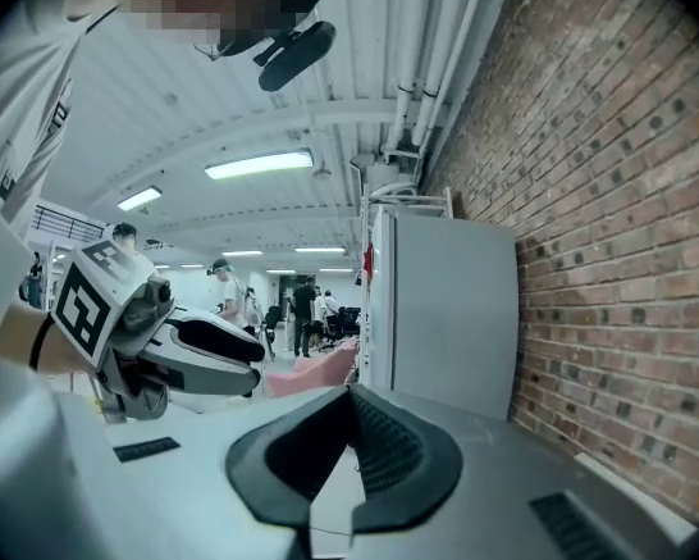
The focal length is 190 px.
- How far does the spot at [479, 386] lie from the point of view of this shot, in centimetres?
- Roughly 56.4 cm.
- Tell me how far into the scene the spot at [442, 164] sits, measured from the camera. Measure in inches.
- Roughly 58.1 in.
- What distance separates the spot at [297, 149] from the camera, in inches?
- Roughly 61.8 in.
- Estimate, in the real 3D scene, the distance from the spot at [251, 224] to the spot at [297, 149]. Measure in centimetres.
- Roughly 237.8 cm.
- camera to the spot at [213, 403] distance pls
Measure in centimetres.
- Roughly 167.8 cm.
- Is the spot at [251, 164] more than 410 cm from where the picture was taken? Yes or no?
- No.
